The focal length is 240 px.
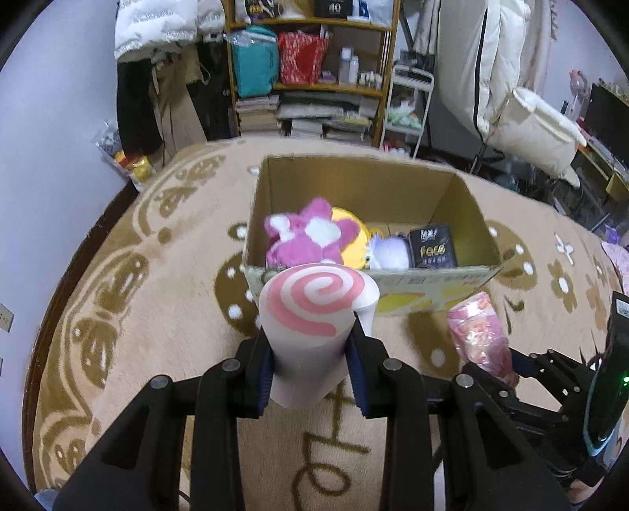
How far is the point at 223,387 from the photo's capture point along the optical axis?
65 mm

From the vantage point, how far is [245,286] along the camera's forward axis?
0.909 feet

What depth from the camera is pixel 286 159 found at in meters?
0.248

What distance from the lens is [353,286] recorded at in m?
0.122

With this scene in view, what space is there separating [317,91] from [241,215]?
2.962 ft

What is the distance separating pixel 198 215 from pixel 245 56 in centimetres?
81.1

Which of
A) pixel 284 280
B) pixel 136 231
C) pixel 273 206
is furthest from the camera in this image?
pixel 136 231

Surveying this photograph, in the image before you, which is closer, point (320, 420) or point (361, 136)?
point (320, 420)

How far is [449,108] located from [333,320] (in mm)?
1076

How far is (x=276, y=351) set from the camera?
94 millimetres

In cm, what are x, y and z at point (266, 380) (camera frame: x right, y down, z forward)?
(-1.7, 4.6, 8.1)

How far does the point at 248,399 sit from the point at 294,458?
0.599ft

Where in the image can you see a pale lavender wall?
(51, 118)

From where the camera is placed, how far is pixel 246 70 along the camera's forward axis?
747mm

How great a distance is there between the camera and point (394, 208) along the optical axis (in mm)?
315

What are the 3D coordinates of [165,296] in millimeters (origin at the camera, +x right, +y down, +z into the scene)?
(-182, 50, 261)

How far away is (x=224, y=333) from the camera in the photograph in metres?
0.244

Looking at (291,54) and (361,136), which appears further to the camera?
(361,136)
